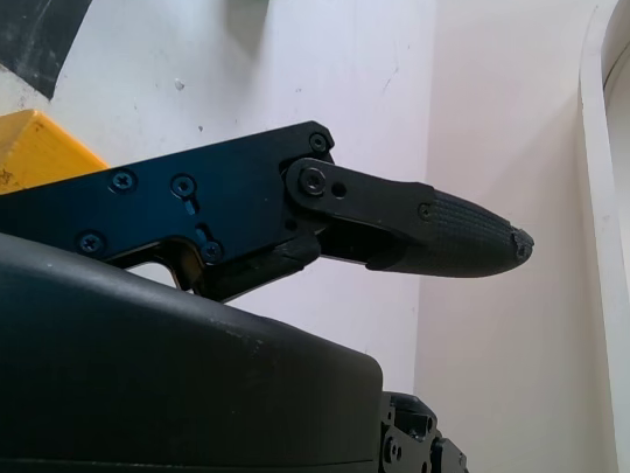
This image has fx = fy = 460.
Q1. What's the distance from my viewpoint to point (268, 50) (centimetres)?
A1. I'd say 34.1 centimetres.

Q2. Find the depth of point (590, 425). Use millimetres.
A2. 575 millimetres or so.

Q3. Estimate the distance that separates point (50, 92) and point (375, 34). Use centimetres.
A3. It comes to 43.7 centimetres.

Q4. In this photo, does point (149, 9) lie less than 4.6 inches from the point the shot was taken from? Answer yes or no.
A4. No

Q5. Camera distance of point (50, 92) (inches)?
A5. Its depth is about 7.7 inches.

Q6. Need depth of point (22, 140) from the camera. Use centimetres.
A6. I'd estimate 12.8 centimetres.

